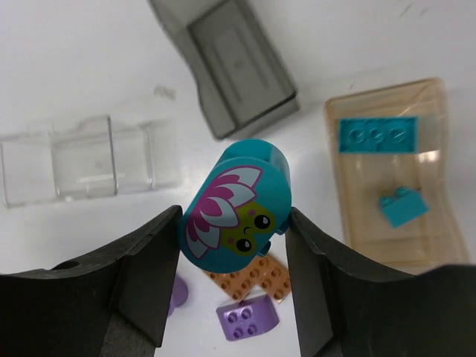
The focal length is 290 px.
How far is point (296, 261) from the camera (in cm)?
11.6
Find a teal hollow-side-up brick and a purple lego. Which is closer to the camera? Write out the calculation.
Teal hollow-side-up brick: pixel (366, 135), depth: about 25.5 cm
Purple lego: pixel (251, 317), depth: about 29.3 cm
Depths: 25.5 < 29.3
Answer: teal hollow-side-up brick
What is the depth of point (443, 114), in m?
0.257
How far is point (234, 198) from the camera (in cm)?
12.0
